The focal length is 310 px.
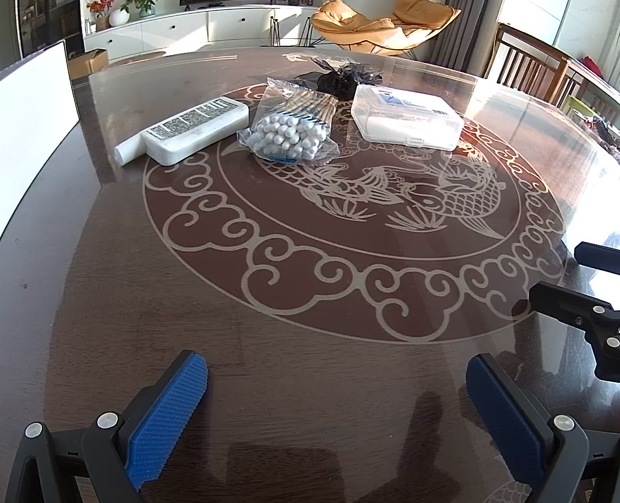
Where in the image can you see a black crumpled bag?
(342,76)

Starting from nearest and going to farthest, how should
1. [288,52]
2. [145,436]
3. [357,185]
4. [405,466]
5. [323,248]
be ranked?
[145,436], [405,466], [323,248], [357,185], [288,52]

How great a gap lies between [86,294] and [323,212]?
0.464 feet

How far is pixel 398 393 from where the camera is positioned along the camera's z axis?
0.115m

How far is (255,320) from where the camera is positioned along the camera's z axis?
132mm

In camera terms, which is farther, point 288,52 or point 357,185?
point 288,52

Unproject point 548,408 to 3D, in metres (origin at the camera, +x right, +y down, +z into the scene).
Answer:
(0.119, 0.079, 0.107)

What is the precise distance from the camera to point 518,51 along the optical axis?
1534mm

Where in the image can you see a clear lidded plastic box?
[405,117]

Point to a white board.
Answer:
(0,129)

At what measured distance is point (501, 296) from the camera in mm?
152

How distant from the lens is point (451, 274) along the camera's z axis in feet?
0.519

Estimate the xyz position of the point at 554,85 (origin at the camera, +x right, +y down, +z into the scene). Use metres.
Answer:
(1.540, -1.116, 1.312)

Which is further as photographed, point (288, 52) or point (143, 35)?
point (143, 35)

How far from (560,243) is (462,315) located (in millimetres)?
139

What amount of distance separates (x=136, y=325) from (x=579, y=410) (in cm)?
23.4

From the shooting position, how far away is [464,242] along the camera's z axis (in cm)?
17.6

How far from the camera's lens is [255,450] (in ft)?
0.315

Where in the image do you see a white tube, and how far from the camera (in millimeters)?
[186, 130], 205 millimeters

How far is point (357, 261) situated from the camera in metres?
0.159

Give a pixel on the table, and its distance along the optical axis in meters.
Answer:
(292, 320), 0.134 meters

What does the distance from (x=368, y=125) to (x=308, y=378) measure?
0.196 m
